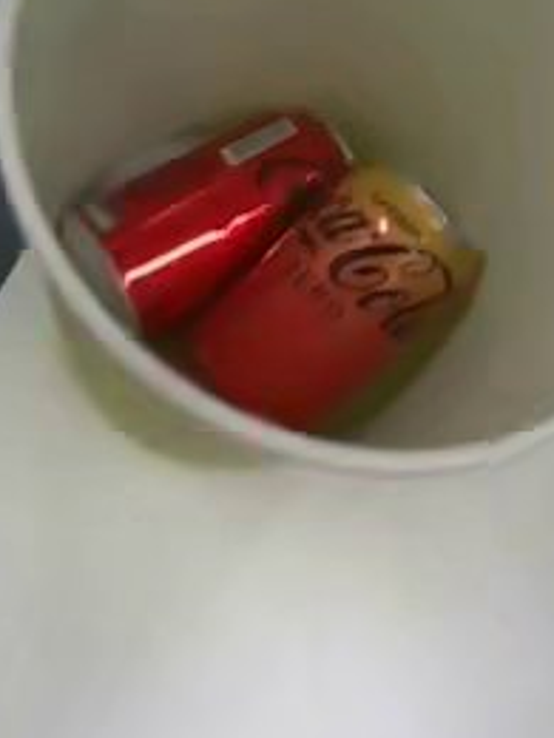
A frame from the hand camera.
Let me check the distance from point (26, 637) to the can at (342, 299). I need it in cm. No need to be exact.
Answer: 20 cm.
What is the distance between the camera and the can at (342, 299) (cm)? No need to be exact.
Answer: 42 cm.
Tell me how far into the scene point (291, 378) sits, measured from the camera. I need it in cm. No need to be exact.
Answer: 43 cm.
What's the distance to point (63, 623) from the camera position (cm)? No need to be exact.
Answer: 48 cm.
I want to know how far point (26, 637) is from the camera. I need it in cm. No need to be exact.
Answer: 47 cm.
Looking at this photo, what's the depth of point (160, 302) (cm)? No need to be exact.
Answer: 44 cm.
